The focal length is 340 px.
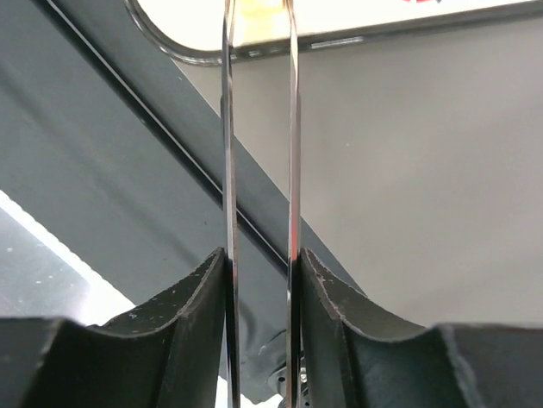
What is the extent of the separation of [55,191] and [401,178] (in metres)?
0.241

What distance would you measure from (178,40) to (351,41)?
0.314 ft

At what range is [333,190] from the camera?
235 mm

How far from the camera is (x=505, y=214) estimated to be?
0.777ft

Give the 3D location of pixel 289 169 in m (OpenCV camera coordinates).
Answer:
(0.012, -0.023, 0.231)

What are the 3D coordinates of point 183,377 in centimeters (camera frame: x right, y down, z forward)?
(-1.7, 3.2, 6.2)

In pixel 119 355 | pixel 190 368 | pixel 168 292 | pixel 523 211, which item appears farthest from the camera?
pixel 523 211

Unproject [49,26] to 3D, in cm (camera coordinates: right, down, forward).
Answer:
(-13.2, -10.6, 19.9)

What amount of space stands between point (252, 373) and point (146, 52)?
0.887ft

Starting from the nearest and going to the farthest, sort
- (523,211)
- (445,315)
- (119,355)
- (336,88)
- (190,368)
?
(119,355) < (190,368) < (336,88) < (523,211) < (445,315)

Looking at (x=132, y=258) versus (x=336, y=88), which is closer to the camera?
(x=336, y=88)

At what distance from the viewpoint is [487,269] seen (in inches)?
10.08

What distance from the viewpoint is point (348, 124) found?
216mm

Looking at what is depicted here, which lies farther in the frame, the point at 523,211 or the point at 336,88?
the point at 523,211

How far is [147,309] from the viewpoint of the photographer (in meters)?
0.080

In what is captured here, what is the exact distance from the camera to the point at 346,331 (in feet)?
0.207

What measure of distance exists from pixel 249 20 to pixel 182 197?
4.80 inches

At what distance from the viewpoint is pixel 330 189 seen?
0.235 m

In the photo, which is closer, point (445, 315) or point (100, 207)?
point (100, 207)

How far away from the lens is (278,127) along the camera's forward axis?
0.219 metres

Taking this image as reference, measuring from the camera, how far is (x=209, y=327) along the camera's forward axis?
8.8 cm

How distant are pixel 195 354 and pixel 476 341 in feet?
0.185

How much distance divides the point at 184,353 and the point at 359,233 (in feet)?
0.667
